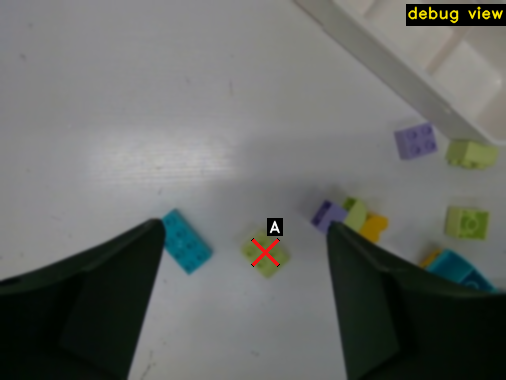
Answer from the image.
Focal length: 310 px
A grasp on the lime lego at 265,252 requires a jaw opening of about five centimetres.
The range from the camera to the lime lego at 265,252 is thirty-two centimetres.
